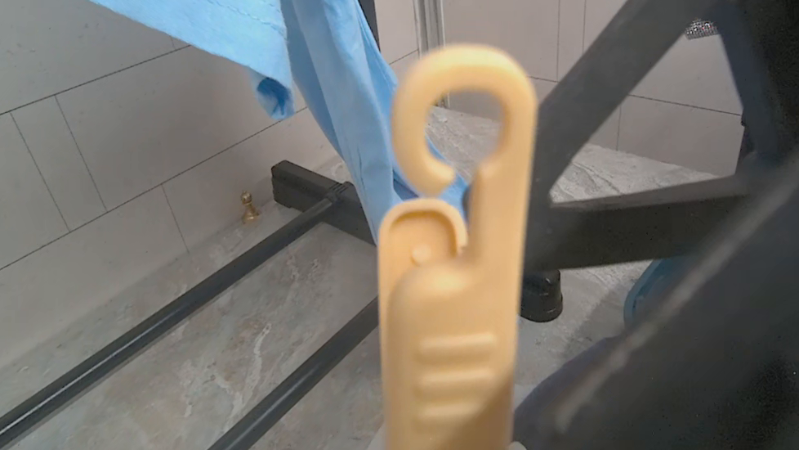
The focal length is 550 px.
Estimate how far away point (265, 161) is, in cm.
68.9
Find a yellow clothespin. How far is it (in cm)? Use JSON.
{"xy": [465, 409], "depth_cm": 6.4}
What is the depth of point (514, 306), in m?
0.06
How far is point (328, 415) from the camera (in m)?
0.41
